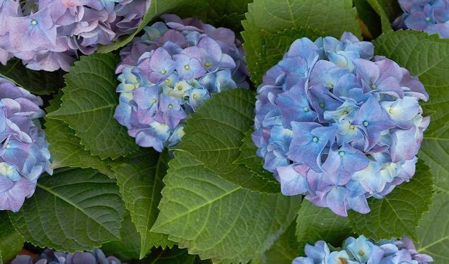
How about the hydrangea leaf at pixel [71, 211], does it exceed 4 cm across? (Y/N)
Y.
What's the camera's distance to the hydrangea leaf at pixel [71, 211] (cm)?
58.1
